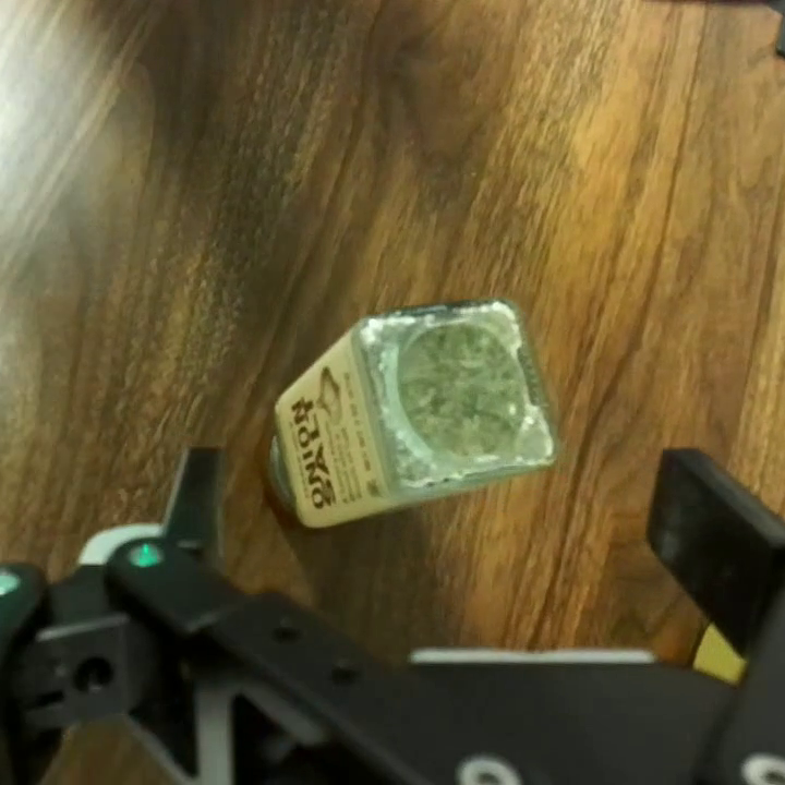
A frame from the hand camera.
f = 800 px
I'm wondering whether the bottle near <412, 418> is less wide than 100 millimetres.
yes

